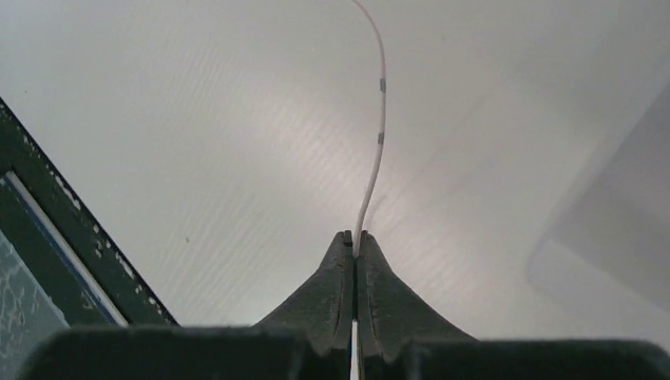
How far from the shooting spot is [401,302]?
0.291ft

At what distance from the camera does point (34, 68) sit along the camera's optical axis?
15.58 inches

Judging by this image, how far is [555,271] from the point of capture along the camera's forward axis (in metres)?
0.212

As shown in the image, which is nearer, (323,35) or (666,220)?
(666,220)

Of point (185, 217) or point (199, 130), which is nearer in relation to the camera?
point (199, 130)

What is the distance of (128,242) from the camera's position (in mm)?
379

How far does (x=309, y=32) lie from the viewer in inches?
10.00

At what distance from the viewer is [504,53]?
20.4 cm

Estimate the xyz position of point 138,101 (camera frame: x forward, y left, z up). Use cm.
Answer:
(33.8, 14.2, 6.4)

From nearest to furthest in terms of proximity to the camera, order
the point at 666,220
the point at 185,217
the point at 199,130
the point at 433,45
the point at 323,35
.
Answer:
the point at 666,220 < the point at 433,45 < the point at 323,35 < the point at 199,130 < the point at 185,217

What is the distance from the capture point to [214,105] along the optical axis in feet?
0.986

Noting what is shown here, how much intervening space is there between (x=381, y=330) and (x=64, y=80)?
39.5 centimetres

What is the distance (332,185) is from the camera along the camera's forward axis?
0.267 m

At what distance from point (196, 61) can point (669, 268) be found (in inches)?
11.25

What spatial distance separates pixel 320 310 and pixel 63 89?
383mm

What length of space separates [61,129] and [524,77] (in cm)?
37.0

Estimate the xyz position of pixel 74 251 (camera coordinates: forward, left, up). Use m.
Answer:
(0.423, 0.235, -0.056)
